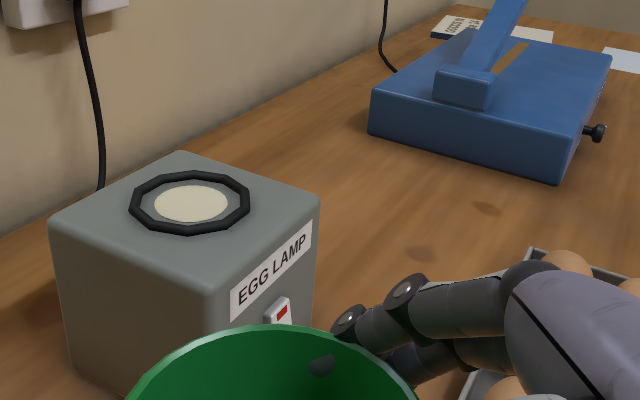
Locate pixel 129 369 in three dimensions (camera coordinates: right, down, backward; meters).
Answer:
(-0.105, 0.093, -0.337)

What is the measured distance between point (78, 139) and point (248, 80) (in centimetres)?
26.4

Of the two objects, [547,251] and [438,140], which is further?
[438,140]

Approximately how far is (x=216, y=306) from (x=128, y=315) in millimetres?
59

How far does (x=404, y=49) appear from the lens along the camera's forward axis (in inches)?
41.01

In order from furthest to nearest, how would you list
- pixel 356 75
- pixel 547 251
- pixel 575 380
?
pixel 356 75, pixel 547 251, pixel 575 380

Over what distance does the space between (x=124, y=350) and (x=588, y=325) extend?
0.29 m

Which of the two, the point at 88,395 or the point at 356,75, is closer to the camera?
the point at 88,395

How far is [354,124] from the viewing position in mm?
740

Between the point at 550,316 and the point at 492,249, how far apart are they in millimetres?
442

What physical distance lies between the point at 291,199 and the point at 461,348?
20.9 centimetres

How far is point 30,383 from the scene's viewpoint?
362mm

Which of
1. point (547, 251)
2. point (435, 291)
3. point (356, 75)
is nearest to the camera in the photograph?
point (435, 291)

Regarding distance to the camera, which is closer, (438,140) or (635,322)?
(635,322)

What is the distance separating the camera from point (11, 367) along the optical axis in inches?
14.64

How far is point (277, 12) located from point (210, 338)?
667 millimetres

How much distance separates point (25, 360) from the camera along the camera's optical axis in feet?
1.24

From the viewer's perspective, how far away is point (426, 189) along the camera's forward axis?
0.61 m

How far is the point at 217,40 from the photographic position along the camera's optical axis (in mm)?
677

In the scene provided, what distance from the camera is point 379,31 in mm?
1077

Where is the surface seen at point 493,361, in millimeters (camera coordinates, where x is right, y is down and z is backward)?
(40, 38, -143)

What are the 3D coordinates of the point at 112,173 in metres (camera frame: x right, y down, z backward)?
(-0.201, -0.026, -0.594)

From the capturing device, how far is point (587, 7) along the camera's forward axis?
2000 mm
